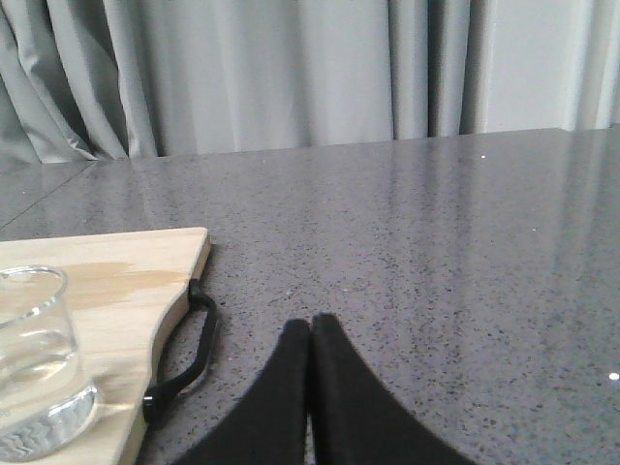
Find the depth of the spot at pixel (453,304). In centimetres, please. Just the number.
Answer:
29.3
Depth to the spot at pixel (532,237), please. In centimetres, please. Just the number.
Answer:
37.1
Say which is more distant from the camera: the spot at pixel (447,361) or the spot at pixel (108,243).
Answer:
spot at pixel (108,243)
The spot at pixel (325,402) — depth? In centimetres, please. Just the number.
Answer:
8.0
